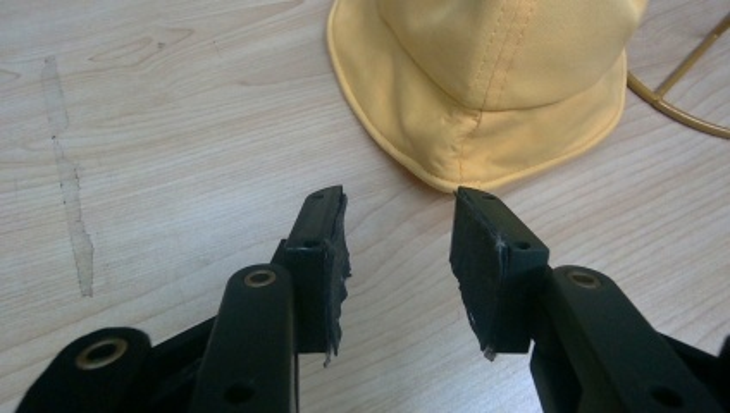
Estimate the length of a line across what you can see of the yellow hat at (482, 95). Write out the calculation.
Physical size ~ 15.7 cm
Edges: (346, 95), (624, 95)
Size in pixels = 624 - 346 = 278 px
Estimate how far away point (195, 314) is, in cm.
16.8
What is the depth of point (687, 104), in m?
0.227
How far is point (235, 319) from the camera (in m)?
0.062
